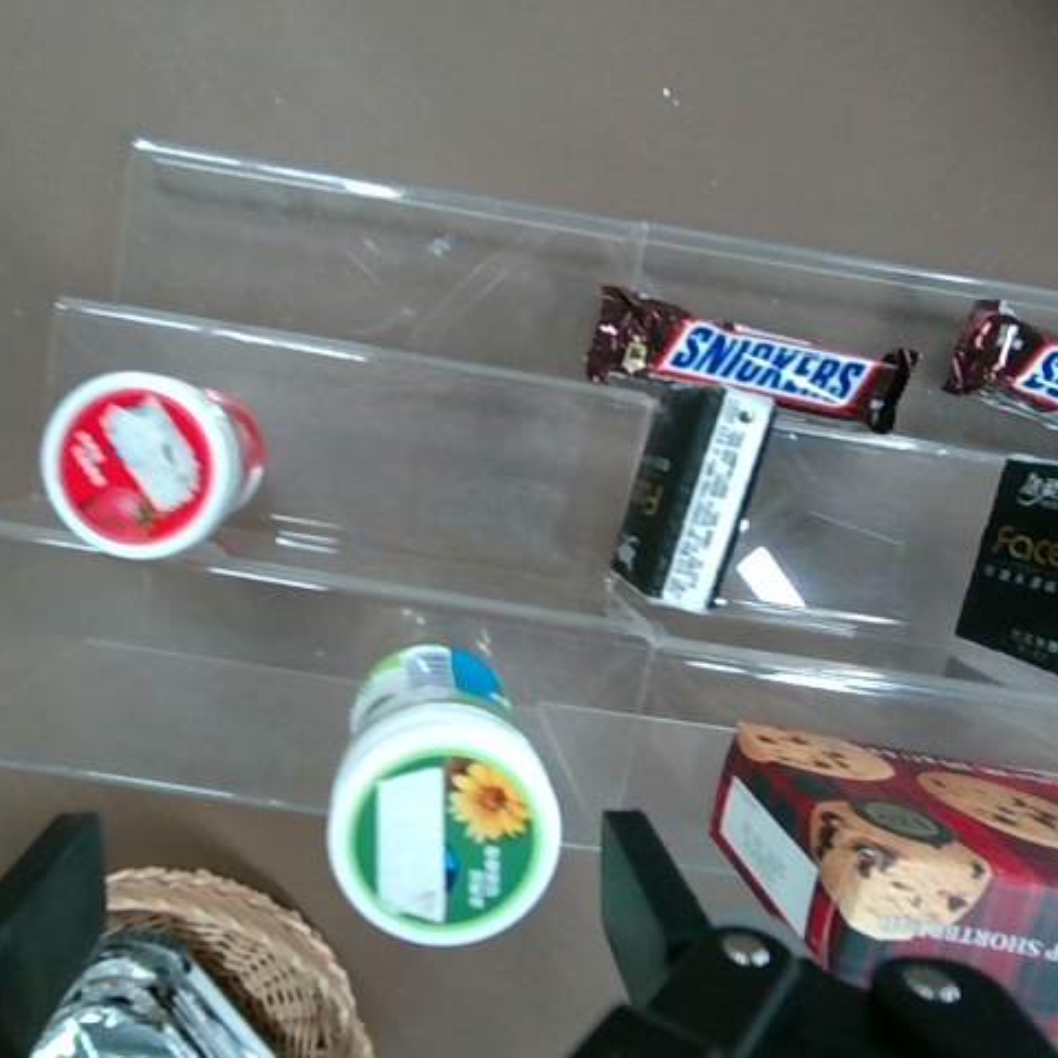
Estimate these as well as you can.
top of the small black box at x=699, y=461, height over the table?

Its top is 5.7 inches up.

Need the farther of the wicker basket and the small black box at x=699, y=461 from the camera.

The wicker basket, by depth.

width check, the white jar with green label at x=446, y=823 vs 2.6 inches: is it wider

nope

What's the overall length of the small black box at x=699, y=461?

It comes to about 2.9 inches.

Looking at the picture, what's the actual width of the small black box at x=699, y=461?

That'd be about 1.5 inches.

